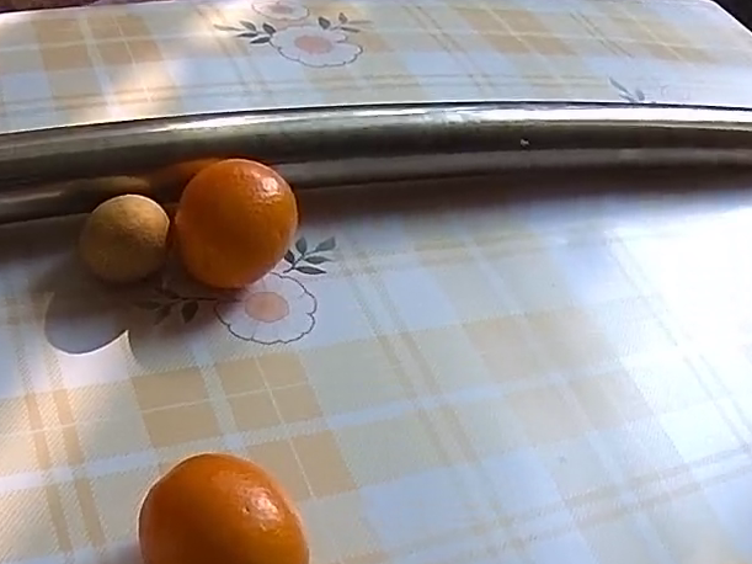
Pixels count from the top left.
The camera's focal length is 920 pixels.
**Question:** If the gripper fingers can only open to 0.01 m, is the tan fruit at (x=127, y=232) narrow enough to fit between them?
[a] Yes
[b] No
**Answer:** b

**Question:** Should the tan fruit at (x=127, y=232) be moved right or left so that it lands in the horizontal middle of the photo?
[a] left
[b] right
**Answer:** b

